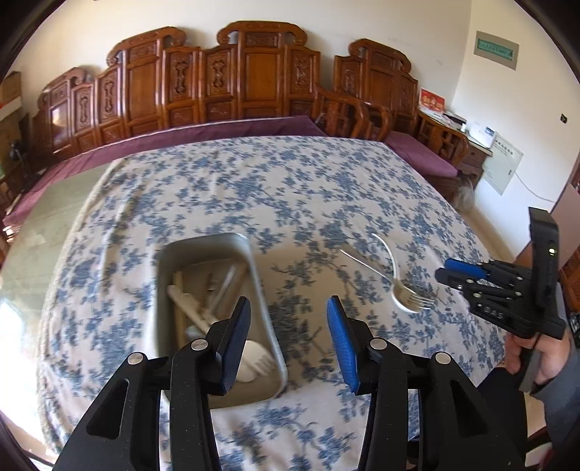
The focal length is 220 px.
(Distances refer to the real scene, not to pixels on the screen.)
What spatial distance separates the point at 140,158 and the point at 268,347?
0.65 meters

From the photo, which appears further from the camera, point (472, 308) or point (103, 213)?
point (103, 213)

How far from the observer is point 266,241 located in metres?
0.36

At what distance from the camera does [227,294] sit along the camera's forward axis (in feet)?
0.94

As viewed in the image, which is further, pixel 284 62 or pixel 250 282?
pixel 284 62

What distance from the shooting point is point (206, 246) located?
0.29 meters

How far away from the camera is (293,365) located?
235 millimetres

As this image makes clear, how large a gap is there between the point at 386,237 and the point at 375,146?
1.651ft

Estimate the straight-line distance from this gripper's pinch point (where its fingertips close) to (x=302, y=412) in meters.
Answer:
0.16

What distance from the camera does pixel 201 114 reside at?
1045 millimetres

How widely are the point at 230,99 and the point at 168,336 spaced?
1268mm

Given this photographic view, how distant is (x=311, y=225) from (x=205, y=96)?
1.13 m

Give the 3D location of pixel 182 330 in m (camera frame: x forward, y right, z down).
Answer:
(0.242, -0.134, 0.104)

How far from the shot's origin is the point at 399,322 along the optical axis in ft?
0.92

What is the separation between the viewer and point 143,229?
34.9 cm

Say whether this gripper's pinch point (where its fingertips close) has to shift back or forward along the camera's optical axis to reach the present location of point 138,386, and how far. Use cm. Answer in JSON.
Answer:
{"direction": "back", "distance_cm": 7.7}

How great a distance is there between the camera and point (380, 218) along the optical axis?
17.04 inches

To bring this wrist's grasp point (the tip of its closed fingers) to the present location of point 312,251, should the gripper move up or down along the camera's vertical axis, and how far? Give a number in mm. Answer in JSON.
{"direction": "up", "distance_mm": 26}

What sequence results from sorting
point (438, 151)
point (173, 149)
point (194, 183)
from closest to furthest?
1. point (194, 183)
2. point (173, 149)
3. point (438, 151)

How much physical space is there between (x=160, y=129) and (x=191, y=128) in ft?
0.75

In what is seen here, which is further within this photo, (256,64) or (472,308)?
(256,64)

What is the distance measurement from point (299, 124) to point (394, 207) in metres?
0.87

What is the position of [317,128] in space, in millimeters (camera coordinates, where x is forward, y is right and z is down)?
(1057, 146, -625)

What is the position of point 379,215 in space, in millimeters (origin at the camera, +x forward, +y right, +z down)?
(441, 190, -67)

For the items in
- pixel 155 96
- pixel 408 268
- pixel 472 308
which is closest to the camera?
pixel 472 308

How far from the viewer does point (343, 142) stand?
69.6 centimetres

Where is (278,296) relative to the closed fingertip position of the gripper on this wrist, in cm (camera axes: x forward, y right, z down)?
(16.5, -1.5, 3.3)
